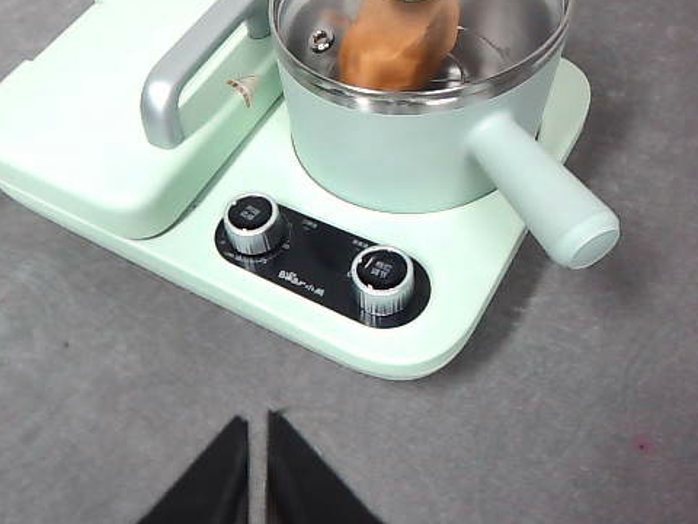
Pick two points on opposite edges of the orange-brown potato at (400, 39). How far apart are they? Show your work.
Real size ≈ 6.5 cm
Edges: (343, 39), (455, 39)
Size in pixels = 455 − 343 = 112 px
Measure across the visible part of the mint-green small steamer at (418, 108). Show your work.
Real size ≈ 14.3 cm
Edges: (292, 133), (552, 82)
Size in pixels = √((552 − 292)² + (133 − 82)²) = 265 px
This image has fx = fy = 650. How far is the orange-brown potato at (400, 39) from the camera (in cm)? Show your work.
Depth = focal length × real size / size in pixels = 650 × 6.5 / 112 = 37.7 cm
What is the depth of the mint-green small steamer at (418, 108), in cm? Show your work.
Depth = focal length × real size / size in pixels = 650 × 14.3 / 265 = 35.1 cm
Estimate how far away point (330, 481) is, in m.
0.096
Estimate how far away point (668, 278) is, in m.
0.398
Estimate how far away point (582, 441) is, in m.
0.356
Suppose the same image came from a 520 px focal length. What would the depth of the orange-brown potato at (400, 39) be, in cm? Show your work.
Depth = focal length × real size / size in pixels = 520 × 6.5 / 112 = 30.2 cm
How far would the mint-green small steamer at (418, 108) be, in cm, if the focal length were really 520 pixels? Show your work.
Depth = focal length × real size / size in pixels = 520 × 14.3 / 265 = 28.1 cm
